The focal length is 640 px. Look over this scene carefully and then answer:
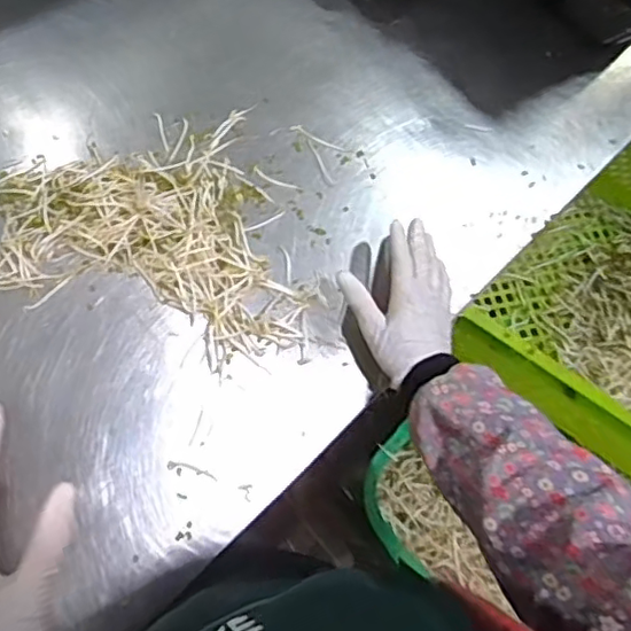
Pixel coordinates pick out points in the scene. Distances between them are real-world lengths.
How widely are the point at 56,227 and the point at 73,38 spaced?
242 millimetres

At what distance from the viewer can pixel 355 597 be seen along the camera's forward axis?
376 mm

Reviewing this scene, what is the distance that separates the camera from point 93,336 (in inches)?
23.40

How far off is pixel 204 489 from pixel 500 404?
0.26 m

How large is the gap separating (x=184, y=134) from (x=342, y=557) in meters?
0.75

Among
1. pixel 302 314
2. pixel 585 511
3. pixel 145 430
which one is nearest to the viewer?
pixel 585 511

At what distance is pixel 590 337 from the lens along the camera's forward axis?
3.263 ft

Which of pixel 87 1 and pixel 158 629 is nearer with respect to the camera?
pixel 158 629

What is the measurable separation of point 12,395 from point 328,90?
473mm

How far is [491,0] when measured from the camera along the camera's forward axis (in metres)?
0.83

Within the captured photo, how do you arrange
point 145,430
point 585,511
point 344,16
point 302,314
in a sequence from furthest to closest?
point 344,16, point 302,314, point 145,430, point 585,511

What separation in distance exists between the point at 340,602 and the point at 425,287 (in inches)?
13.44

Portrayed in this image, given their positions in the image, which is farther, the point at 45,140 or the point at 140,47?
the point at 140,47

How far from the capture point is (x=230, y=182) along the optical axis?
0.66 metres

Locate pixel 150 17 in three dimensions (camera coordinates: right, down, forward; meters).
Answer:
(-0.191, -0.351, 0.683)

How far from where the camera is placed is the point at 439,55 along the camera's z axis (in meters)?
0.79

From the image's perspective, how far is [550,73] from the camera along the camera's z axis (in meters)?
0.81

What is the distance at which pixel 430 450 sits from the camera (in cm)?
58.6

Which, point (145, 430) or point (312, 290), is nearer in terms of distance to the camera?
point (145, 430)

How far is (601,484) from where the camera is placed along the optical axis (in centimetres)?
49.7

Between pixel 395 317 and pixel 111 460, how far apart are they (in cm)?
28.6

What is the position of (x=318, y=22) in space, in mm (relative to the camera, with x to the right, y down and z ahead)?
(6, -358, 741)

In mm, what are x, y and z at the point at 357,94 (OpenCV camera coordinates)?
(48, -260, 735)
